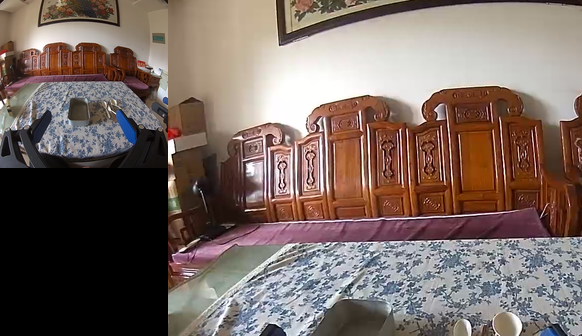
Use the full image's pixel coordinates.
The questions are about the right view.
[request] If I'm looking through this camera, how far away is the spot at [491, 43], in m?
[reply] approximately 1.490 meters
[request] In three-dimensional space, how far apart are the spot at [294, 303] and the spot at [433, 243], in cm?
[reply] approximately 45.3 centimeters
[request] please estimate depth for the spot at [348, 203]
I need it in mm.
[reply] approximately 1745 millimeters
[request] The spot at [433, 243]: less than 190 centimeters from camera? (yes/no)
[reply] yes
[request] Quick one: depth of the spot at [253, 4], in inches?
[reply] approximately 76.2 inches
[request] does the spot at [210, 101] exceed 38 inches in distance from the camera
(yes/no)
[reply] yes
